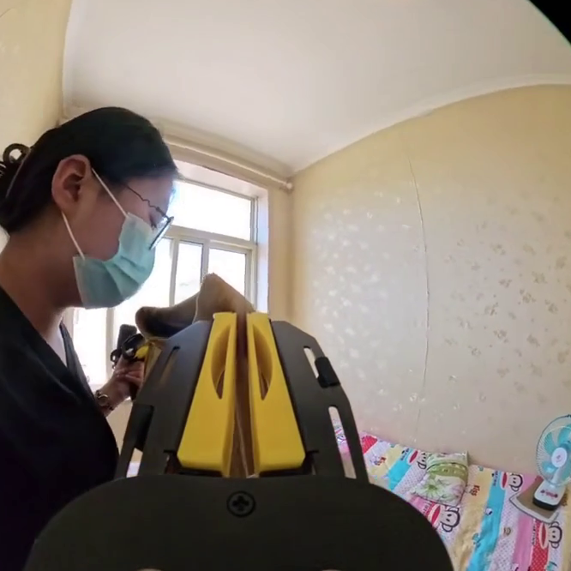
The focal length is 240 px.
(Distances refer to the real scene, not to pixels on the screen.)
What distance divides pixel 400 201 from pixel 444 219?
0.456 m

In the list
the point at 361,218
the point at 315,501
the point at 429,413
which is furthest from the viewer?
the point at 361,218

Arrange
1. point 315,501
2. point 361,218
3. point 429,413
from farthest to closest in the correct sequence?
1. point 361,218
2. point 429,413
3. point 315,501

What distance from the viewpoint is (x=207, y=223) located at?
2.802 m

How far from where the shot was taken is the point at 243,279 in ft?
10.001

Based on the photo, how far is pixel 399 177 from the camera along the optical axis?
2.101 meters

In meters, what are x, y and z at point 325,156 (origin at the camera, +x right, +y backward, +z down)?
(0.541, -2.831, -1.610)

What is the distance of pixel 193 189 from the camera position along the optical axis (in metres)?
2.746

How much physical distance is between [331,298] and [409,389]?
4.038 feet

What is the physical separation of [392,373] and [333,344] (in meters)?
0.720

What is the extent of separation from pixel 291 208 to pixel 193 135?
1562mm

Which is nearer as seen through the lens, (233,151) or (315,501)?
(315,501)

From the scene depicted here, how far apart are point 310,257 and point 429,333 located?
1.587 m

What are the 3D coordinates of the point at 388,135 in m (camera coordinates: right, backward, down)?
(1.101, -2.154, -1.532)

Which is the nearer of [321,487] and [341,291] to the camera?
[321,487]

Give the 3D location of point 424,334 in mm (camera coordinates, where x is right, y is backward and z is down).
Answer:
(1196, -1862, 372)

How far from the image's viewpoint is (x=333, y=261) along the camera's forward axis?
266.2 centimetres

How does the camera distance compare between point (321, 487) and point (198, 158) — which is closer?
point (321, 487)

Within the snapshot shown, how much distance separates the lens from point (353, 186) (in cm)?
251.1

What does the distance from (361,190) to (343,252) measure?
684mm

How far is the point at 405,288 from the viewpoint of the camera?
2043 millimetres

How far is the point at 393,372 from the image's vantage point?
6.621 feet

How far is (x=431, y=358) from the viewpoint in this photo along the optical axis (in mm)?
1783
